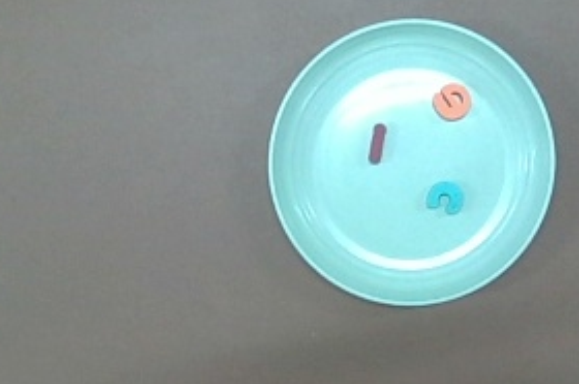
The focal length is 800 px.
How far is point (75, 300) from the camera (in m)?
0.595
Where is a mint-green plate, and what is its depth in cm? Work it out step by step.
Location: (408, 230)
Endpoints: (269, 162), (555, 162)
Span in pixels = 555 - 269 = 286 px
Real span ~ 19.6 cm
Depth = focal length * real span / span in pixels = 800 * 19.6 / 286 = 54.8 cm
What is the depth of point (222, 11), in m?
0.565
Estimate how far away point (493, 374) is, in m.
0.595
